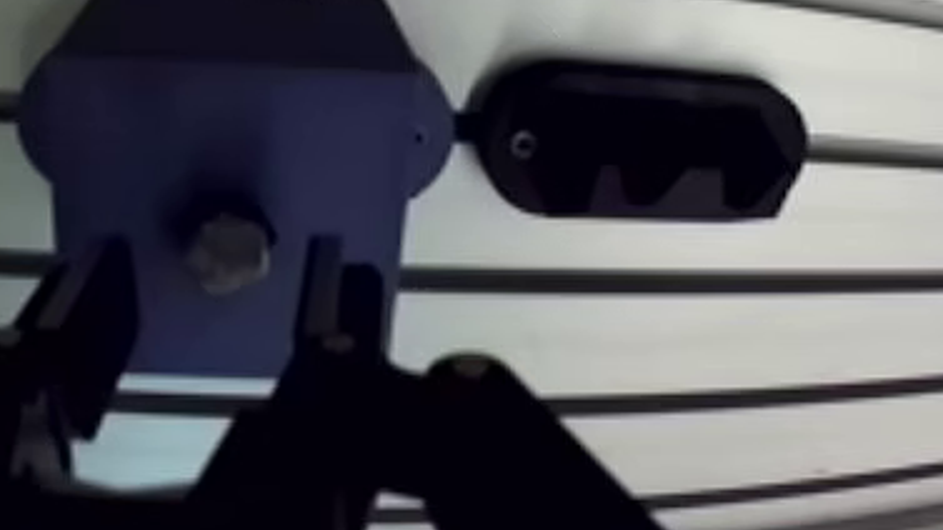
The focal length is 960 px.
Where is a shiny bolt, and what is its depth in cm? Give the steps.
Pixel: (228, 258)
Edges: (191, 271), (267, 233)
Apparent span = sqrt((267 - 191)^2 + (271 - 233)^2) = 85 px
Real span: about 1.8 cm
Depth = focal length * real span / apparent span = 960 * 1.8 / 85 = 20.3 cm
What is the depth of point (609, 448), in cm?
33.2
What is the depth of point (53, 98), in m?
0.18
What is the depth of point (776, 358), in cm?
32.4
